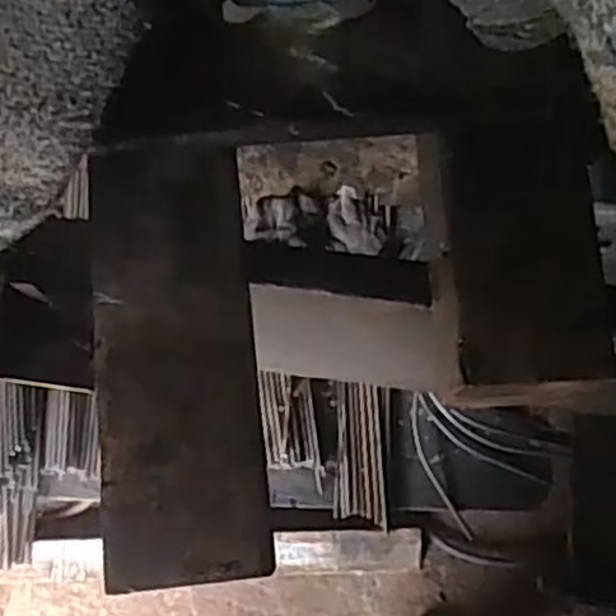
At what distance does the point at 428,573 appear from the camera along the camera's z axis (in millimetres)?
1181

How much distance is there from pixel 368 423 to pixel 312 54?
0.60 meters

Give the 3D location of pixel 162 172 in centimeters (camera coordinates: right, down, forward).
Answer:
(-4.9, -4.5, 27.6)

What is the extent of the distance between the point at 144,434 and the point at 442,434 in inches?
24.73

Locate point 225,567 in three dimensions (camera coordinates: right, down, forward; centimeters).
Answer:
(-2.4, 7.5, 24.3)

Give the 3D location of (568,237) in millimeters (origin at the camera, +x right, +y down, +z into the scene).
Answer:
(84, -23, 268)

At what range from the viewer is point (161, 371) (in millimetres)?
258

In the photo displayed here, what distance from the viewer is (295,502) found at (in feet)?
2.75

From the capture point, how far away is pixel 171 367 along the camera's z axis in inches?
10.15

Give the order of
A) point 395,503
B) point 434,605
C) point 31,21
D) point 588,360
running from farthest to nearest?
point 434,605 → point 395,503 → point 588,360 → point 31,21

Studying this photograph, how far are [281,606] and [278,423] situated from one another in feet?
1.53

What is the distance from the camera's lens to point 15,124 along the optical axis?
183 mm

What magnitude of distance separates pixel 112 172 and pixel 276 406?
1.904ft

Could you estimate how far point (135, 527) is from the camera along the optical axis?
0.809 feet

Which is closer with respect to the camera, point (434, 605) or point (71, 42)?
point (71, 42)

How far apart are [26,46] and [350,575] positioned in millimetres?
1070

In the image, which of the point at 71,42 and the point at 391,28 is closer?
the point at 71,42

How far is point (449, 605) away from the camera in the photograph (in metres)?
1.17

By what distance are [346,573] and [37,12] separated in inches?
41.86

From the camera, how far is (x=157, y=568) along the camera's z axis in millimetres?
244

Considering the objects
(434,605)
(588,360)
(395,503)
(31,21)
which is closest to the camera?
(31,21)

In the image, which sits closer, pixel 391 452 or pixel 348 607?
pixel 391 452

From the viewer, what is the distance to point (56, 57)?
0.18 m
